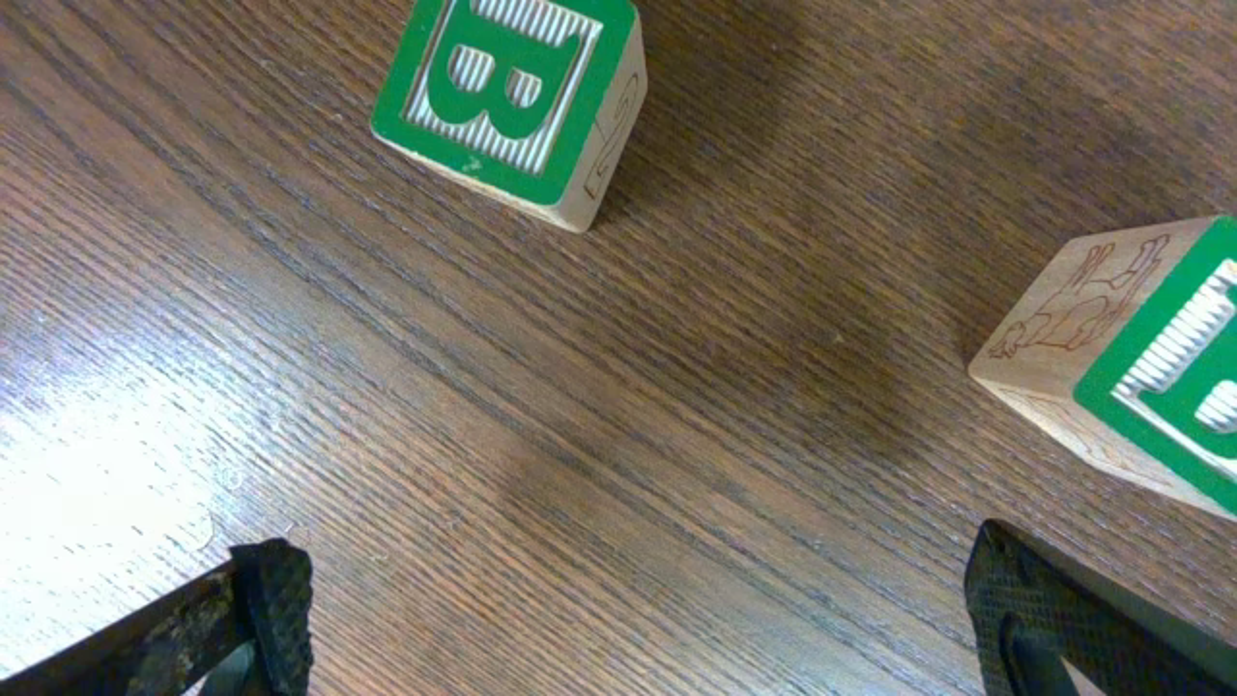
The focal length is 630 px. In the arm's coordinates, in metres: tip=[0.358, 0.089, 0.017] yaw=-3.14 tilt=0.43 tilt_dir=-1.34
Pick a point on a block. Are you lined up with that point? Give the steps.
Block: pixel (517, 80)
Going straight down, the gripper lands at: (629, 519)
Error right in the image: about -0.014 m
Error up in the image: about 0.072 m
Image right, in the arm's axes = (cos(yaw), sin(yaw)) = (cos(-3.14), sin(-3.14)) = (-1.000, -0.002)
Image up, in the arm's axes = (-sin(yaw), cos(yaw)) = (0.002, -1.000)
Move = error right * image right + error up * image up = -0.014 * (-1.000, -0.002) + 0.072 * (0.002, -1.000) = (0.014, -0.072) m
Target = tip + move = (0.358, 0.089) + (0.014, -0.072) = (0.372, 0.017) m
Length of the move = sqrt(0.014^2 + (-0.072)^2) = 0.073 m
Lined up (within 0.02 m)? 0.073 >= 0.02, so no
